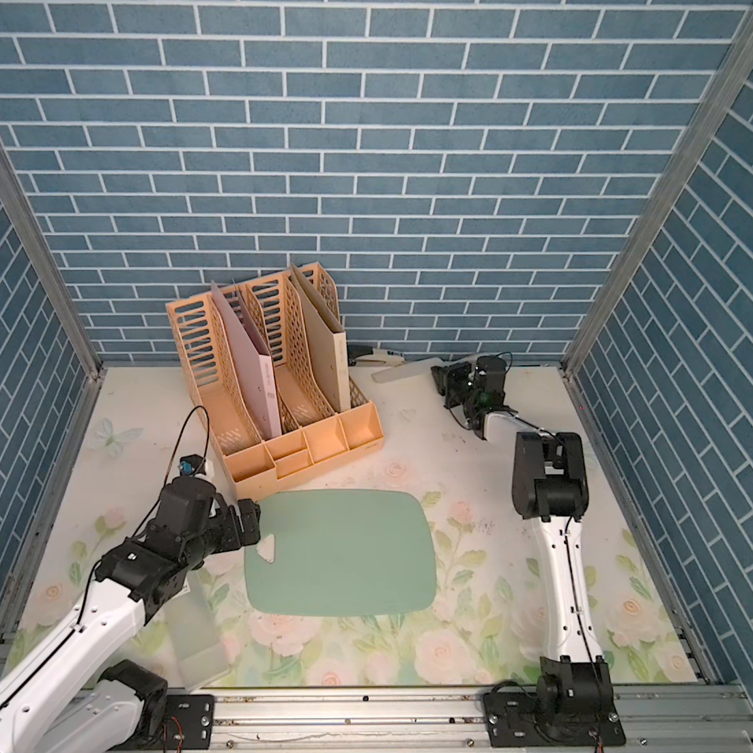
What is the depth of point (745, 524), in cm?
77.4
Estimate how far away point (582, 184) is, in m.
0.931
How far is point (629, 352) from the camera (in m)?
1.061
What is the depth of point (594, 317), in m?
1.144
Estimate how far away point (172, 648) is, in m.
0.814
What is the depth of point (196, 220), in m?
0.981
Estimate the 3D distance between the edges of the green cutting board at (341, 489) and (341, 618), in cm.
24.8
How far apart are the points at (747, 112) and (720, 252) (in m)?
0.205
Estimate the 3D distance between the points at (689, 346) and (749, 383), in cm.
14.1
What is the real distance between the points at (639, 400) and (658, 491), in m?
0.185
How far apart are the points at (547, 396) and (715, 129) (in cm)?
57.2
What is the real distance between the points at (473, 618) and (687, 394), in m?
0.550
